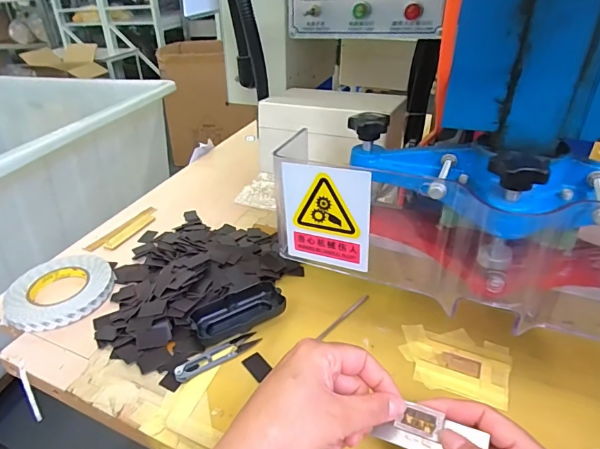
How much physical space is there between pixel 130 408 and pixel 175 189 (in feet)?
1.651

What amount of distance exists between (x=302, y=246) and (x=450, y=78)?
19.0cm

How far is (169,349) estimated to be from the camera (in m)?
0.473

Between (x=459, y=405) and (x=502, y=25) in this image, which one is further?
(x=459, y=405)

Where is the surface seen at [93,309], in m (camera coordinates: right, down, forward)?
(-0.277, 0.115, 0.534)

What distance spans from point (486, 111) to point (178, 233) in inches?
19.51

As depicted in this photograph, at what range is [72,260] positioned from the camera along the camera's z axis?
0.609m

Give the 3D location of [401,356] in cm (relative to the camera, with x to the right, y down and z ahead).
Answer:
(10.9, 14.5, 46.8)

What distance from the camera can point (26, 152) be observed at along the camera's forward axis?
1084 mm

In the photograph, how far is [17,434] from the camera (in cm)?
115.7

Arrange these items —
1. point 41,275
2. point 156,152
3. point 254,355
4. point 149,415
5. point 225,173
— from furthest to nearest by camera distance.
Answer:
1. point 156,152
2. point 225,173
3. point 41,275
4. point 254,355
5. point 149,415

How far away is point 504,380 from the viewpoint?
441 mm

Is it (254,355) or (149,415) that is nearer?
(149,415)

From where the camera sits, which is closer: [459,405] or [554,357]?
[459,405]

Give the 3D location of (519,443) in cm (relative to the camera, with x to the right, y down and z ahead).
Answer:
(15.4, 15.6, 31.2)

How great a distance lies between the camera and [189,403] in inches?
16.21

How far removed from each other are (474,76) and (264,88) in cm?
28.6

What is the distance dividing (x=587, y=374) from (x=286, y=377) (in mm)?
333

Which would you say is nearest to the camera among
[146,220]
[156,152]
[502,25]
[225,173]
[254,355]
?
[502,25]

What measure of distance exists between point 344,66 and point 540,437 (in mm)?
702

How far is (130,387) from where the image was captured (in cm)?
43.5

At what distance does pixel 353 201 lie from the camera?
35.5 centimetres

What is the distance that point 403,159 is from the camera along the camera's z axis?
0.384m
